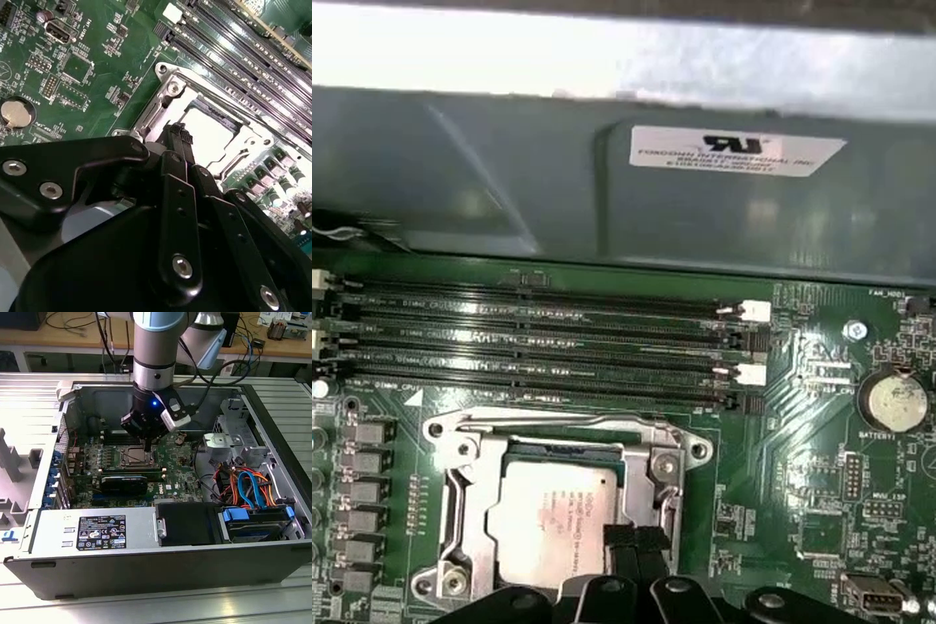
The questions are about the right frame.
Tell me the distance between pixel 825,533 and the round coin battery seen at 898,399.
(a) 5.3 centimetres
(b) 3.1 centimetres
(a) 5.3 centimetres
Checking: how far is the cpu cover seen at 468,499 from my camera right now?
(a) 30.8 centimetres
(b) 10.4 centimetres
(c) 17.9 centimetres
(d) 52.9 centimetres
(c) 17.9 centimetres
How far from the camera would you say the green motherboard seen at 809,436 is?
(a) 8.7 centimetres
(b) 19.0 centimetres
(b) 19.0 centimetres
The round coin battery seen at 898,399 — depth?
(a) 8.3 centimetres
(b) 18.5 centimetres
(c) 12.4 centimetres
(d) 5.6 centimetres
(b) 18.5 centimetres
